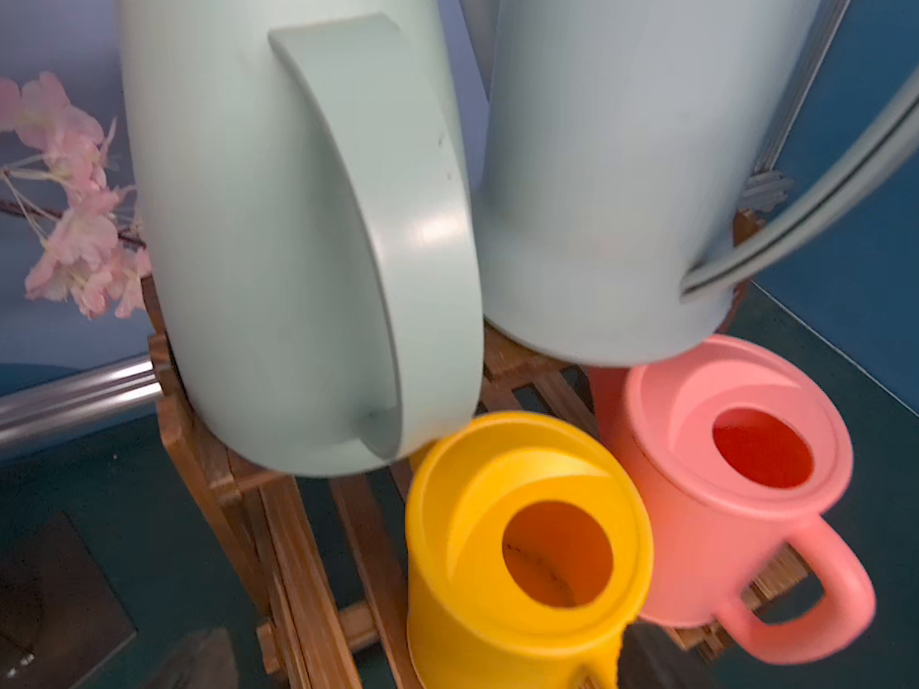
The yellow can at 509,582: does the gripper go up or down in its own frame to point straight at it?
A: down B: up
A: down
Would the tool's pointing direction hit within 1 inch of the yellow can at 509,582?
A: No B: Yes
A: No
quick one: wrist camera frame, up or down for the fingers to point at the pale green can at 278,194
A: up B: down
A: up
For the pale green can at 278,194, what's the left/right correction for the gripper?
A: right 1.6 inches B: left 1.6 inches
B: left 1.6 inches
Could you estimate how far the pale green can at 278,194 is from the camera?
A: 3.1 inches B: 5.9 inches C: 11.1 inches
B: 5.9 inches
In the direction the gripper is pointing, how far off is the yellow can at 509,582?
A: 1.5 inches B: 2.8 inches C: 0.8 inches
B: 2.8 inches
